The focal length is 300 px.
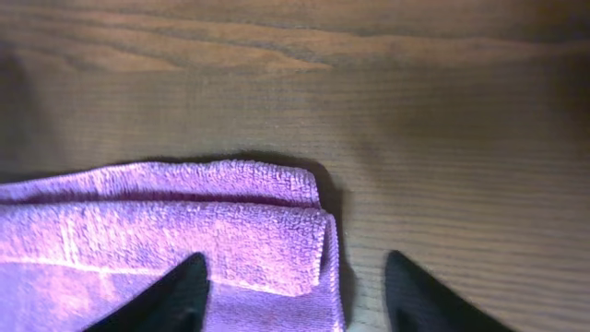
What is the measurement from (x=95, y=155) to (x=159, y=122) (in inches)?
2.39

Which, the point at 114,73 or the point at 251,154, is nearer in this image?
the point at 251,154

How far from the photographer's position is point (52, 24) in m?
0.24

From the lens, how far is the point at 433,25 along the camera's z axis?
17.5 cm

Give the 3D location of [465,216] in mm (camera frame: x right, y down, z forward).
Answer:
(99, 30, 170)

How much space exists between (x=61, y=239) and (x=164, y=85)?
134mm

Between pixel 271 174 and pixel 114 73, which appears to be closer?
pixel 271 174

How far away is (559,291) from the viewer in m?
0.16

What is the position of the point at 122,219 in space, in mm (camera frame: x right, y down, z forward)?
(-114, 37, 199)

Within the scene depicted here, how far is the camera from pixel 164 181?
8.14 inches

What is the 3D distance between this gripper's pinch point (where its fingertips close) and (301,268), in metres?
0.08

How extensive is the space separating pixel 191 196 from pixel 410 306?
0.543ft

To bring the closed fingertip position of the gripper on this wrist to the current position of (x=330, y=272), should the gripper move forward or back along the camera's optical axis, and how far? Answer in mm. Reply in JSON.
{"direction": "forward", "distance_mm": 81}

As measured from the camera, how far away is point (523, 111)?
164 mm

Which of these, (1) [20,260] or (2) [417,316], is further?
(1) [20,260]

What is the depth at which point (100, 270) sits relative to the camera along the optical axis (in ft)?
0.69

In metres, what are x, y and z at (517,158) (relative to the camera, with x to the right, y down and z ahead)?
(0.125, -0.004, 0.165)

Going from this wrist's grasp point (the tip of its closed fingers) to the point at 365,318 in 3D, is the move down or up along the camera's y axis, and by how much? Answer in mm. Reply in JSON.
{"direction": "down", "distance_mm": 60}

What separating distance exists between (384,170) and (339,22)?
9.7 cm

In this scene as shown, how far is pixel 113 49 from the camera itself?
0.740ft

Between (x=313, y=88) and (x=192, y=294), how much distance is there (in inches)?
5.62

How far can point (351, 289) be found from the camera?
18.5 cm

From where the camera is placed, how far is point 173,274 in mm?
79

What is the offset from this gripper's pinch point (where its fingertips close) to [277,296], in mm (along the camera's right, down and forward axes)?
(-9, 46, 89)

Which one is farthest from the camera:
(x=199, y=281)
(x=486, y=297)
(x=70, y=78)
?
(x=70, y=78)

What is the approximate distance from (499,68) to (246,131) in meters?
0.15

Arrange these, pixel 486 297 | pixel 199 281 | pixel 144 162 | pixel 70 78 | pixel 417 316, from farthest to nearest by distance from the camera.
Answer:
pixel 70 78
pixel 144 162
pixel 486 297
pixel 199 281
pixel 417 316
